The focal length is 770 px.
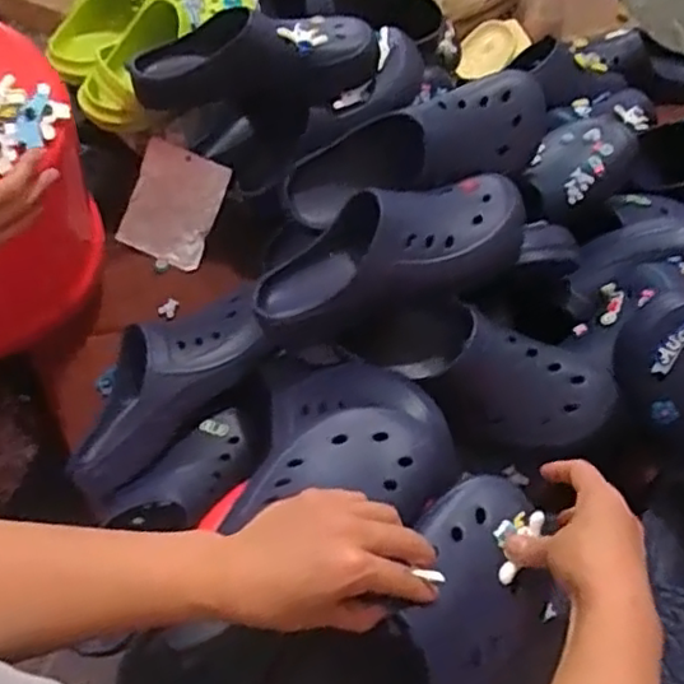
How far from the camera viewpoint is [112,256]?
103.5 cm

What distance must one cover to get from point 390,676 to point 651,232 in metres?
0.570

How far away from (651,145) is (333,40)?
0.454 m

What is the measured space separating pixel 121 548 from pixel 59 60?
0.731 m

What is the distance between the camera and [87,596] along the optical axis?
43.3cm

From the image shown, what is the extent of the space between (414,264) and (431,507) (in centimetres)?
25.8

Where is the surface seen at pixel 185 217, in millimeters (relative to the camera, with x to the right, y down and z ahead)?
(-206, -164, 1013)

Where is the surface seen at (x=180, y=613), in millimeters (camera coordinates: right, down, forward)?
(-95, 159, 450)

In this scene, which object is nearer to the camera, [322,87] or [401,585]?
[401,585]

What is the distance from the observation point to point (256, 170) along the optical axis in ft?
3.187

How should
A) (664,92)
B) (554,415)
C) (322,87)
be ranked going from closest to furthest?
(554,415), (322,87), (664,92)

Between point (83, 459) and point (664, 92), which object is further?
point (664, 92)

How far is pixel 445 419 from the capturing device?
2.297ft

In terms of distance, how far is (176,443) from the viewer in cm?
82.8

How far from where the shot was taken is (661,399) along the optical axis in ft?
2.346

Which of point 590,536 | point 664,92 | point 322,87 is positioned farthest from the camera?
point 664,92

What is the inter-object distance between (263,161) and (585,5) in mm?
638

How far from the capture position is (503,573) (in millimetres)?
553

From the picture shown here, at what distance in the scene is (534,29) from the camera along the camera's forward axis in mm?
1263

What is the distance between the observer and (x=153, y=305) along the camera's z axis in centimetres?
101.5

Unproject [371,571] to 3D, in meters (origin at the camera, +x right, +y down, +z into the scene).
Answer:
(0.018, 0.137, 0.459)

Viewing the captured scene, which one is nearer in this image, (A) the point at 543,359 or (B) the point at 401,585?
(B) the point at 401,585

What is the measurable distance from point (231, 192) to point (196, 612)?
63.4cm
